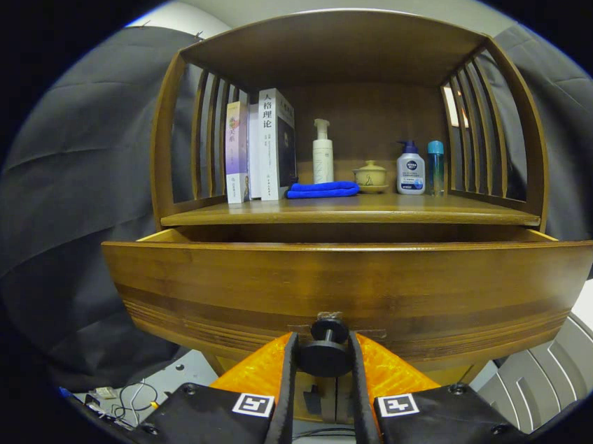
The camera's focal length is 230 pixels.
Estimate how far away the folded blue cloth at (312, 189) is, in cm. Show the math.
Actual size ≈ 13.9 cm
Edges: (286, 191), (359, 188)
Size in the image = √((359 - 286)² + (191 - 188)²) = 73 px
Depth = focal length × actual size / size in the image = 230 × 13.9 / 73 = 43.8 cm
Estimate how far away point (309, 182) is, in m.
0.57
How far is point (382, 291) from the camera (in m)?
0.14
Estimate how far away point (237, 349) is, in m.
0.17
